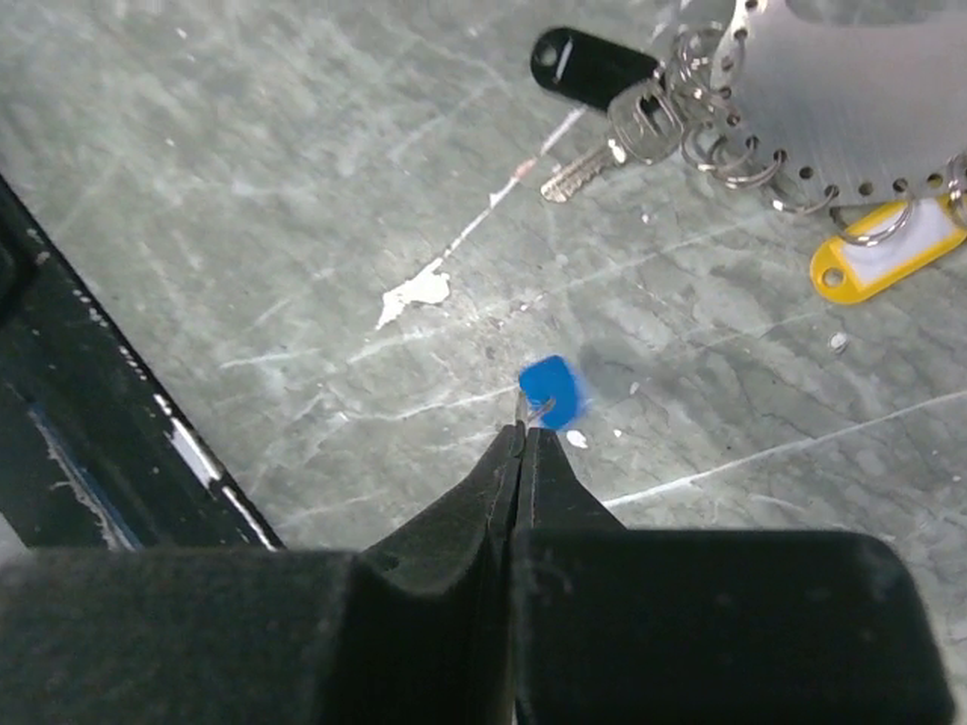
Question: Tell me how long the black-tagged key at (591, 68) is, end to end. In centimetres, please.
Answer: Around 3.8 cm, longest side.

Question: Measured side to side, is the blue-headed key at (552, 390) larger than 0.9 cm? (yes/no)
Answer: yes

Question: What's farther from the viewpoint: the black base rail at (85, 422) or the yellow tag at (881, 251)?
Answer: The black base rail, I'd say.

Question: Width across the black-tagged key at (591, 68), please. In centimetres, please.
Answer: Best guess: 2.2 cm.

